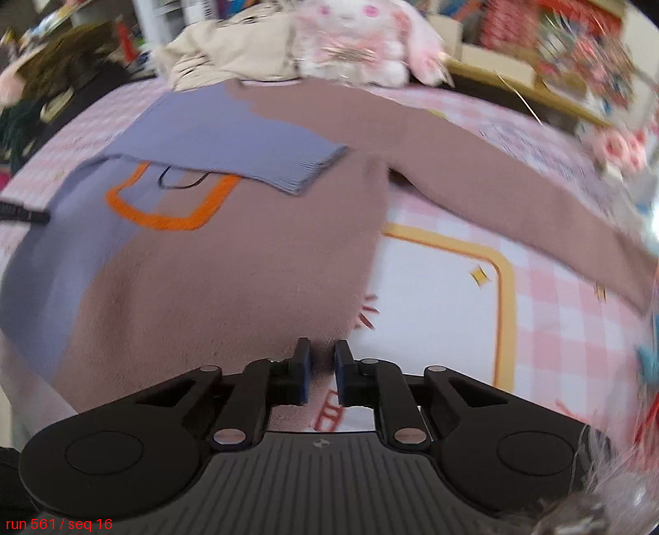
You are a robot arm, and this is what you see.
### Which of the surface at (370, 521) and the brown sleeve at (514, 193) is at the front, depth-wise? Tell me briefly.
the surface at (370, 521)

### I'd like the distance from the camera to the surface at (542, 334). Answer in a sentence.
The camera is 16.4 cm from the surface at (542, 334).

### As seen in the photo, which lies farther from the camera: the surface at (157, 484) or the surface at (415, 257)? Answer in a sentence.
The surface at (415, 257) is deeper.

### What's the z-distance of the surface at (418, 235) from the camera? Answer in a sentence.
The depth is 21.5 cm.

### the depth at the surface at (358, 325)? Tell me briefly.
Roughly 17.6 cm from the viewpoint.

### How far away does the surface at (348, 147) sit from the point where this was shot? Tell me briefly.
About 26.7 cm from the camera.

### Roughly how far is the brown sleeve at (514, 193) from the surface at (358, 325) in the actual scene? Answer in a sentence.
My estimate is 19.3 cm.

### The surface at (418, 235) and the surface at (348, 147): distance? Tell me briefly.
Looks like 11.3 cm.

